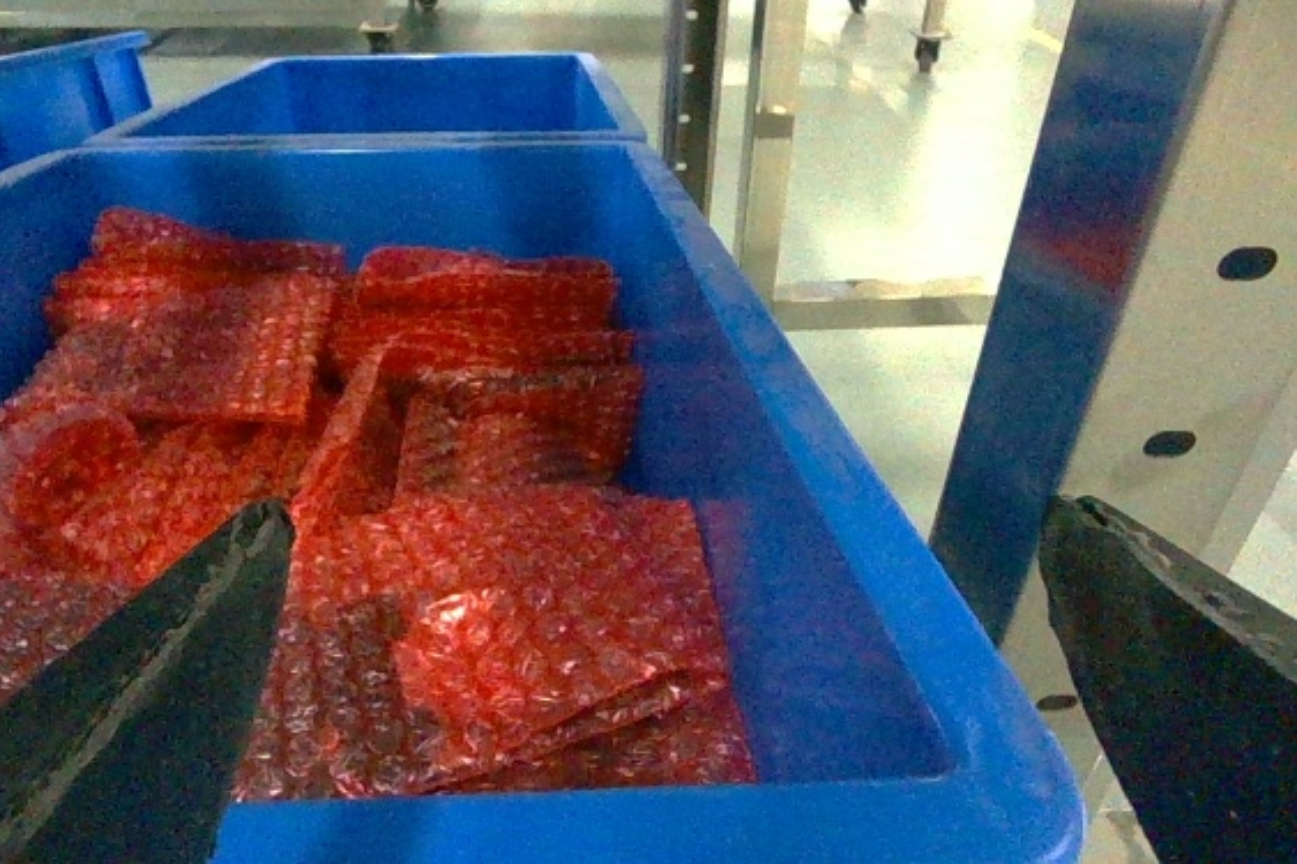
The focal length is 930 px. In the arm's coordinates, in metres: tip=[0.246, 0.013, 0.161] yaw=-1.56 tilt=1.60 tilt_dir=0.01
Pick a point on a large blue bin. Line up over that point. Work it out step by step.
Large blue bin: pixel (899, 743)
Spot straight below the gripper: below the image
Gap right in the image ~ 0.043 m
Gap up in the image ~ 0.020 m
Image right, in the arm's axes = (cos(yaw), sin(yaw)) = (cos(-1.56), sin(-1.56)) = (0.011, -1.000)
Image up, in the arm's axes = (-sin(yaw), cos(yaw)) = (1.000, 0.011)
Move = gap right * image right + gap up * image up = 0.043 * (0.011, -1.000) + 0.020 * (1.000, 0.011) = (0.020, -0.043) m
Target = tip + move = (0.246, 0.013) + (0.020, -0.043) = (0.266, -0.030) m
Distance to move = sqrt(0.020**2 + (-0.043)**2) = 0.047 m
Lined up before moving (within 0.02 m)? 0.047 >= 0.02, so no
